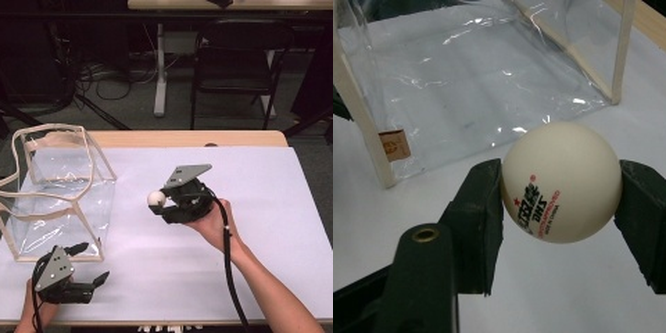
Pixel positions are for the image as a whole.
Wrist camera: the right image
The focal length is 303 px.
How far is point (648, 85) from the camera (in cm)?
35.6
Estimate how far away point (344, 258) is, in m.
0.219
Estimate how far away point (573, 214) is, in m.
0.072
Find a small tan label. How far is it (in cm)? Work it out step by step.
Position in the image: (391, 144)
Opposite edges: (384, 148), (405, 141)
Size in the image = √((405 − 384)² + (148 − 141)²) = 22 px
Physical size ≈ 1.6 cm
Distance from the camera = focal length × physical size ÷ size in the image = 303 × 1.6 ÷ 22 = 22.0 cm
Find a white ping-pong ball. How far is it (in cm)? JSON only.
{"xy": [561, 182], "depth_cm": 7.1}
